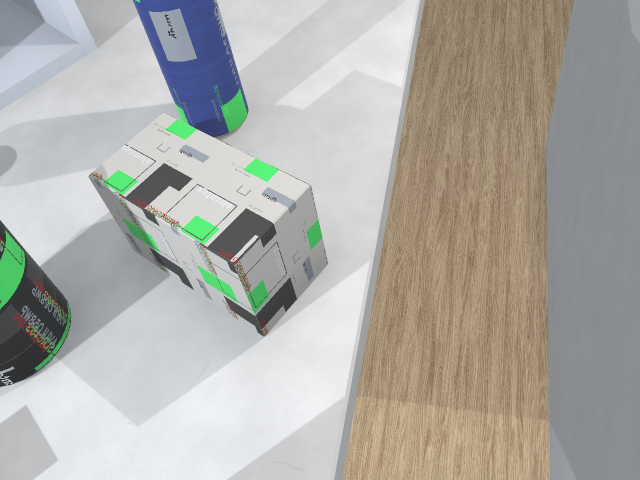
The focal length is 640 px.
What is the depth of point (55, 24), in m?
0.598
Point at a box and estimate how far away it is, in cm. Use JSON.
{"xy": [215, 219], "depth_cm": 34.7}
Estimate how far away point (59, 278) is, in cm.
43.7
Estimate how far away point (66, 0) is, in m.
0.555
